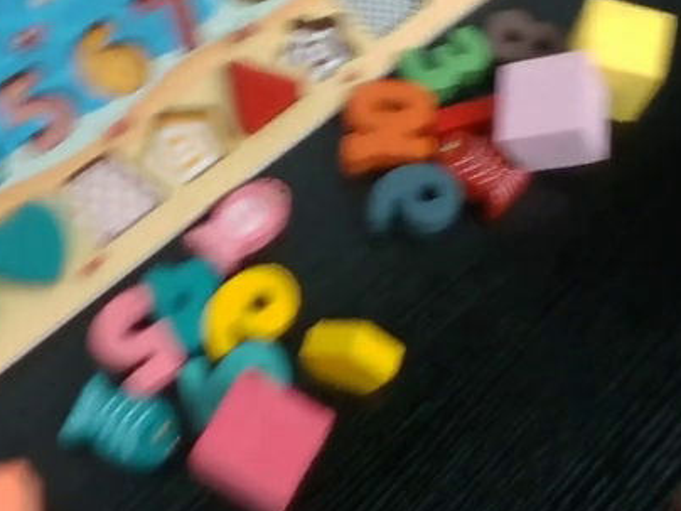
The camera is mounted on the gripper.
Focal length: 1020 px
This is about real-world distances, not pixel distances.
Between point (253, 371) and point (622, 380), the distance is 15 cm.
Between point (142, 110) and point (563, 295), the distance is 20 cm.
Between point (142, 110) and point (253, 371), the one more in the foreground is point (253, 371).
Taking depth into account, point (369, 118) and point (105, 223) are 12 cm apart.
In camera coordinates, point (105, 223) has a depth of 44 cm.
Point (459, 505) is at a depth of 38 cm.
